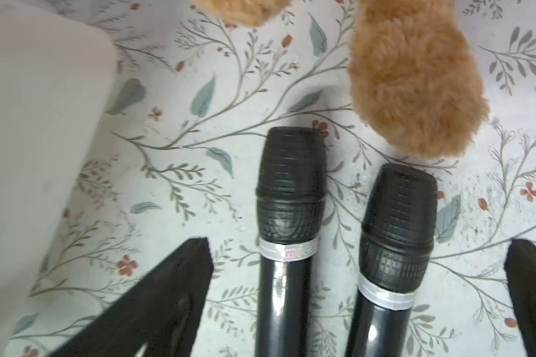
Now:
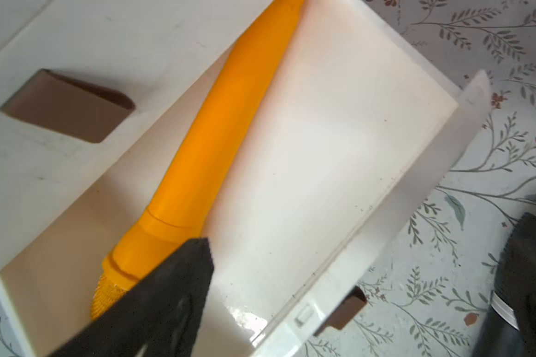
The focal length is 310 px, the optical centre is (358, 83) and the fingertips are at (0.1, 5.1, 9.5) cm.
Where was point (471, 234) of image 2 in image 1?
[243, 178]
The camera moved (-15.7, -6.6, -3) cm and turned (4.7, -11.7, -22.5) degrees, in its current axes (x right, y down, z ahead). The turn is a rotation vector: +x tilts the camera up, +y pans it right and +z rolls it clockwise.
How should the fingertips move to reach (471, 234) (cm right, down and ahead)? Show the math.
Same point in image 1: (243, 178)
Lens distortion: small
With the camera's turn undone = (243, 178) rotated by (-4.7, 11.7, 22.5) degrees = (277, 161)
Disparity in x = 277 - 471 = -194 px
Pixels from centre = 277 - 358 = -81 px
Depth = (focal length · move right - pixels from centre · move ahead) / disparity = (310 · (-15.7) - (-81) · (-3)) / (-194) = (-4867 - 243) / (-194) = -5110 / (-194) = 26.3 cm
Right of the camera ≈ 9.6 cm
Down from the camera ≈ 12.0 cm
Offset = (right, down, depth) - fingertips = (9.6, 12.0, 26.3) - (0.1, 5.1, 9.5) = (9.5, 6.9, 16.8) cm
If I closed now, would that point be between the fingertips? no
